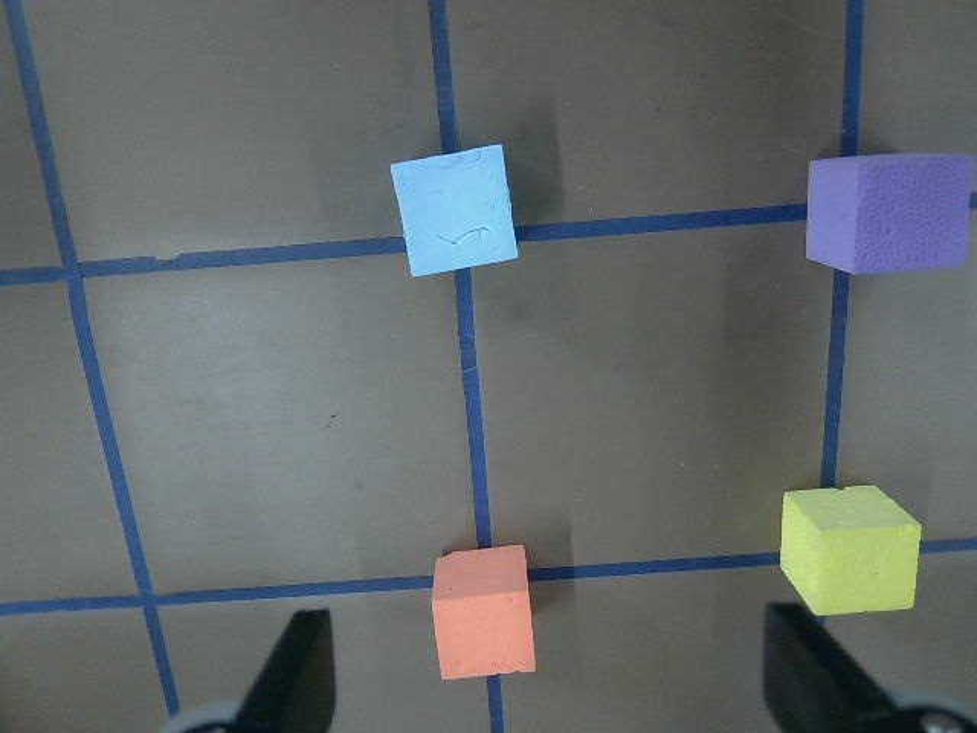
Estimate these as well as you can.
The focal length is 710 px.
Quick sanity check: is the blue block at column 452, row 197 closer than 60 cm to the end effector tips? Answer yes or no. yes
